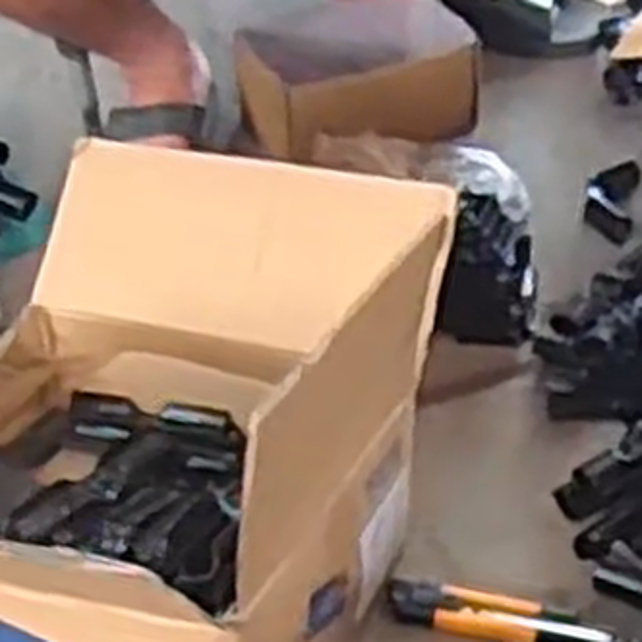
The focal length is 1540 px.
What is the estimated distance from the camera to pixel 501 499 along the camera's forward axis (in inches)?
45.25

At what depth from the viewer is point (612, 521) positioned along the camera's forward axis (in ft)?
3.66

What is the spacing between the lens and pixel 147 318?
1.19 meters

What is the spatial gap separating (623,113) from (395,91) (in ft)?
0.82

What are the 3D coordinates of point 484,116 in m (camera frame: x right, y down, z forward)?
(0.161, -0.202, 1.544)

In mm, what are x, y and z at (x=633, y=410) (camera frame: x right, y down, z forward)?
(234, 68, 1171)

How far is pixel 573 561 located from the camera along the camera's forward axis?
1.10 meters

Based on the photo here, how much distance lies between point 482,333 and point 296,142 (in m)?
0.27

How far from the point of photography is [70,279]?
3.844 feet

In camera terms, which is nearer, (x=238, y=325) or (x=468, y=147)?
(x=238, y=325)

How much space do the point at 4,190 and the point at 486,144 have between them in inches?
18.18

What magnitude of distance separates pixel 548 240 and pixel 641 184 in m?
0.12

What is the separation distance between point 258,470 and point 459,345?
487 millimetres

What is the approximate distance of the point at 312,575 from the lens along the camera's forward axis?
920 millimetres

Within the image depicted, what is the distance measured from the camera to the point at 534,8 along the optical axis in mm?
1636

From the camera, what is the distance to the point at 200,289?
118.9cm

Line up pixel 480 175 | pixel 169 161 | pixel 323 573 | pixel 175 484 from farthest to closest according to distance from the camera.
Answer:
pixel 480 175 > pixel 169 161 > pixel 175 484 > pixel 323 573

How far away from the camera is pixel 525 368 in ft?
4.08

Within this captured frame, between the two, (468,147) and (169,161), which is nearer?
(169,161)

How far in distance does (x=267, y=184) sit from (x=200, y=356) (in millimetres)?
145

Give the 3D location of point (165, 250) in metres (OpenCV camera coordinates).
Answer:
(-0.120, -0.054, 1.184)

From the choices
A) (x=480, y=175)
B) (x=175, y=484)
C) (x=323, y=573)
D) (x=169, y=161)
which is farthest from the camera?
(x=480, y=175)

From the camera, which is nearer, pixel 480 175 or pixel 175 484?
pixel 175 484
